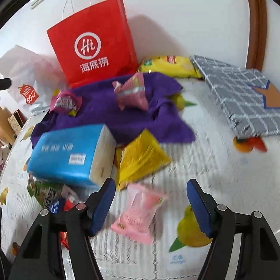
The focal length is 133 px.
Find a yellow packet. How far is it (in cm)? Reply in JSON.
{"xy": [141, 157], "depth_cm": 15.6}
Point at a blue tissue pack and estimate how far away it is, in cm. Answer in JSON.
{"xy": [70, 150], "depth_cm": 15.5}
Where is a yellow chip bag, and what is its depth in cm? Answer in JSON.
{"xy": [167, 64], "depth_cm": 33.0}
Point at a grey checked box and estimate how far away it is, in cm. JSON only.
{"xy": [247, 95], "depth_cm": 24.6}
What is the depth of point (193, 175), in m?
0.177
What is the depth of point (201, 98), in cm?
27.6
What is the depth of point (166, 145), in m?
0.213
